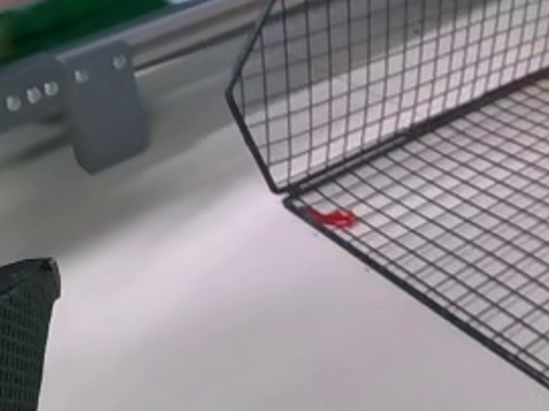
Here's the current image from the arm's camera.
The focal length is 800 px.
Question: How far away does the spot at 475,96 sit from the point where this was shot? No need to be exact.
Answer: 49 cm

Question: What's the extra depth of the spot at 533,51 beyond the spot at 398,276? No need to be exact.
Answer: 19 cm

Question: Compute the norm of the vector from the spot at 533,51 to the spot at 408,136. No need to be exact.
Answer: 15 cm

Question: Estimate how far from the lens the spot at 402,144 is. No need to be exact.
Answer: 45 cm

Question: Ranking the spot at 110,300 and the spot at 493,65 by distance from the camera, which comes out farther?
Answer: the spot at 493,65

